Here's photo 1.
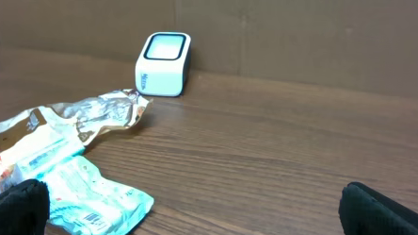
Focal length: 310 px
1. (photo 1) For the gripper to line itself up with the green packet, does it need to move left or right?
left
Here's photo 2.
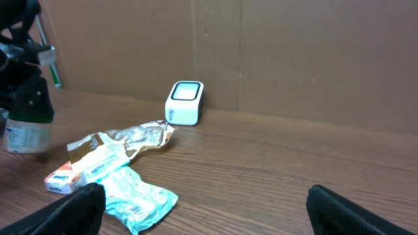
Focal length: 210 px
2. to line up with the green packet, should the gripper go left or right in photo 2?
left
